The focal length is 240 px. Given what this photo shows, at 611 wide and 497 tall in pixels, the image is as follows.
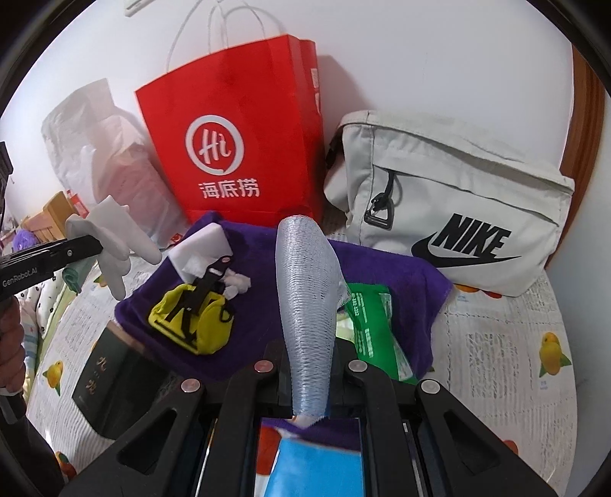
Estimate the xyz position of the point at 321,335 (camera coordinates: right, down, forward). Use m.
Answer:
(0.004, 0.028, 0.083)

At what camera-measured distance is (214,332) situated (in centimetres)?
22.5

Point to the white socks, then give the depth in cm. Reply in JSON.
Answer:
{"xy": [115, 245], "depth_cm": 13.3}

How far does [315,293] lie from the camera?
89mm

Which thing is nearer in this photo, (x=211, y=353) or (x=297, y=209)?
(x=211, y=353)

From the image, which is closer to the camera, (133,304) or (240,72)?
(240,72)

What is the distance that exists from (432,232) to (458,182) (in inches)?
2.45

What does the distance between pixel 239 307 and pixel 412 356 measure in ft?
0.65

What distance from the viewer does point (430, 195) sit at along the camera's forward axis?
212 millimetres

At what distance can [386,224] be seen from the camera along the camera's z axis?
0.810 ft

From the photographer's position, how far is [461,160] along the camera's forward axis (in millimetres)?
192

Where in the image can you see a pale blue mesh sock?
(309,291)

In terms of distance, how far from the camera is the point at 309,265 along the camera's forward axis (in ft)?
0.30

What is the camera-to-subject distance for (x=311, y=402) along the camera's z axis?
69 mm

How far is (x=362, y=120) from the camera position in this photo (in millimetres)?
210

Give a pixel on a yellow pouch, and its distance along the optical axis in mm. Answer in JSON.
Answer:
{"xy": [195, 317], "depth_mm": 240}

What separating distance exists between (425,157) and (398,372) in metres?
0.20

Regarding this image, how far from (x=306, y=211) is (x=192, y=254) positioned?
159 millimetres

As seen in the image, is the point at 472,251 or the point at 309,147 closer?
the point at 472,251

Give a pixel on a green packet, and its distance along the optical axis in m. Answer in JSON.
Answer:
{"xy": [374, 325], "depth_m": 0.206}

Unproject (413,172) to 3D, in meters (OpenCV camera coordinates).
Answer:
(0.105, -0.088, 0.211)

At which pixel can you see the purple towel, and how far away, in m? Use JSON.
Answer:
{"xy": [382, 268], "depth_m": 0.264}

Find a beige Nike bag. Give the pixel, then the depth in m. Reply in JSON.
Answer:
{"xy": [451, 207], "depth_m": 0.207}
